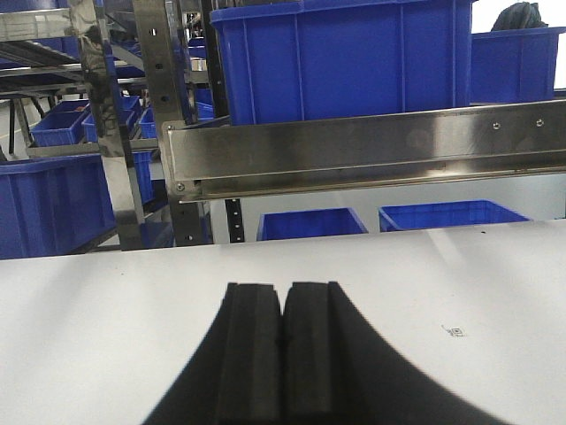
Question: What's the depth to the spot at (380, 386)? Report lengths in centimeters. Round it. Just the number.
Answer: 7

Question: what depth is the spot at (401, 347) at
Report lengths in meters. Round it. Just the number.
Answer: 0.42

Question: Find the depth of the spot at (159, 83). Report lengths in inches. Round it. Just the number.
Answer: 27

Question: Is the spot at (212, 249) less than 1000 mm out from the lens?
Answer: yes

